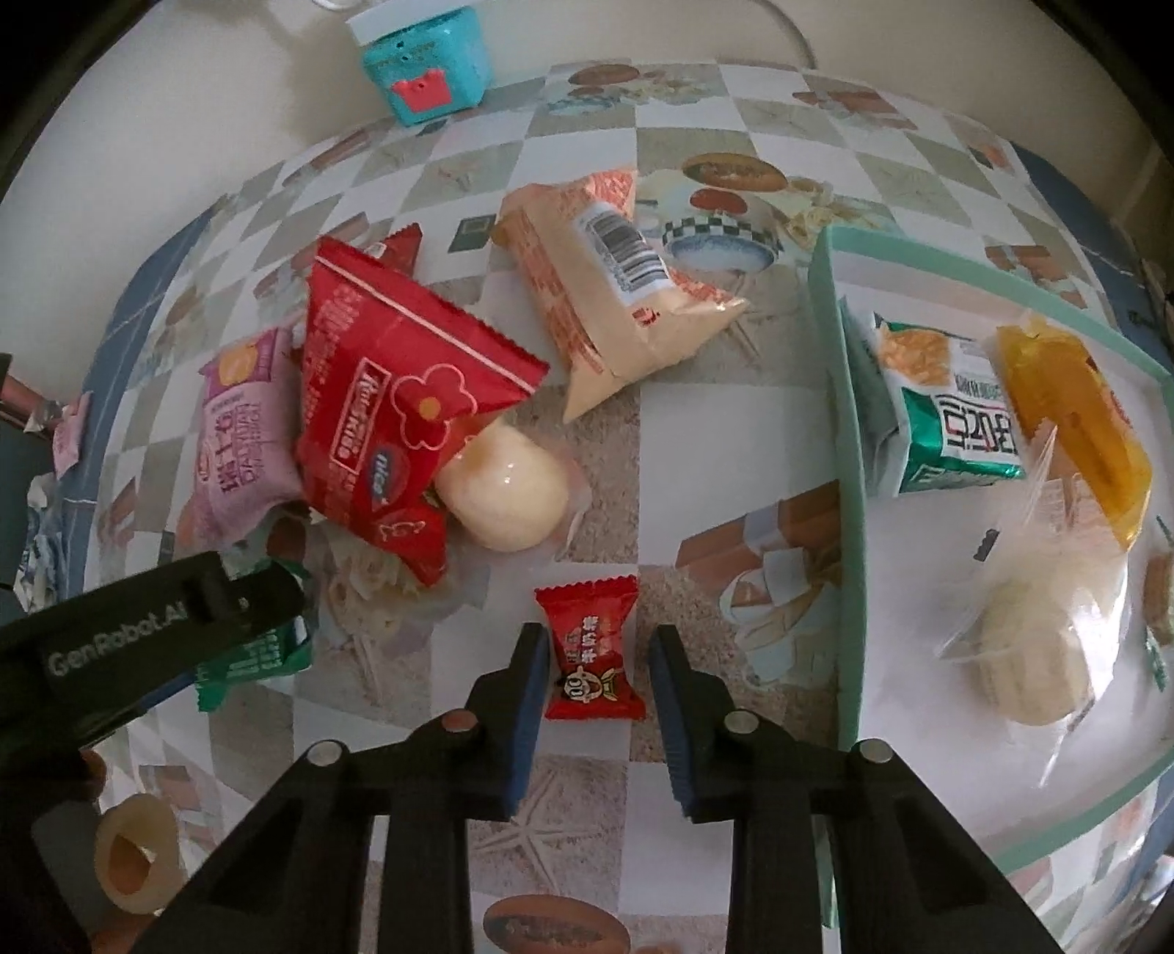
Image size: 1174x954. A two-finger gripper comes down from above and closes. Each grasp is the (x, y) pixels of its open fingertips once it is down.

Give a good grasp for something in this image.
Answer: [[492, 287], [671, 199]]

